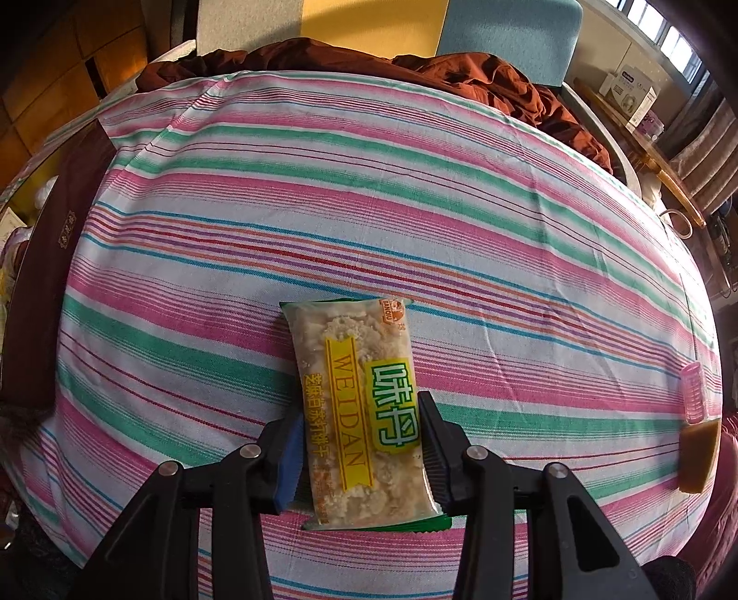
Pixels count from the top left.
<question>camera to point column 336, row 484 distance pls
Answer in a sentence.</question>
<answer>By my estimate, point column 336, row 484 is 95 millimeters from the camera.</answer>
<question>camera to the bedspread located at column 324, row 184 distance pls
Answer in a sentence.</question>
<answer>By my estimate, the bedspread located at column 324, row 184 is 191 millimeters from the camera.</answer>
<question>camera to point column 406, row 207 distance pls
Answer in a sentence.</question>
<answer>By my estimate, point column 406, row 207 is 191 millimeters from the camera.</answer>
